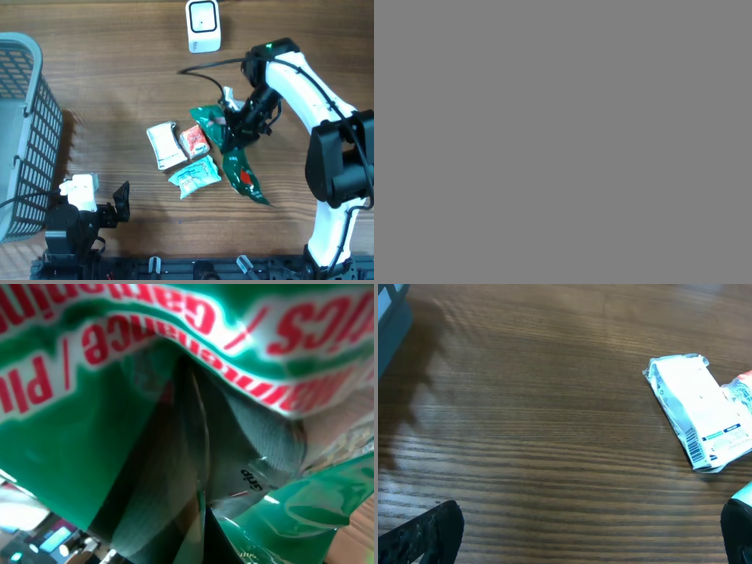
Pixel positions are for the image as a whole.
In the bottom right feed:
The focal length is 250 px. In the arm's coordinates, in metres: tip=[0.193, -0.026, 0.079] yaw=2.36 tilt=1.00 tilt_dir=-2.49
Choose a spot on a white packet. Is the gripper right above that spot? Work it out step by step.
White packet: pixel (702, 412)
Where the gripper would land: (561, 539)
Error right in the image ≈ 0.119 m
Error up in the image ≈ 0.110 m
Image right, in the arm's axes = (cos(yaw), sin(yaw)) = (cos(2.36), sin(2.36)) = (-0.710, 0.704)
Image up, in the arm's axes = (-sin(yaw), cos(yaw)) = (-0.704, -0.710)
Move = error right * image right + error up * image up = 0.119 * (-0.710, 0.704) + 0.110 * (-0.704, -0.710) = (-0.162, 0.006) m
Target = tip + move = (0.193, -0.026) + (-0.162, 0.006) = (0.031, -0.020) m
Length of the move = sqrt((-0.162)^2 + 0.006^2) = 0.162 m
Lined up (within 0.02 m)? 0.162 >= 0.02, so no
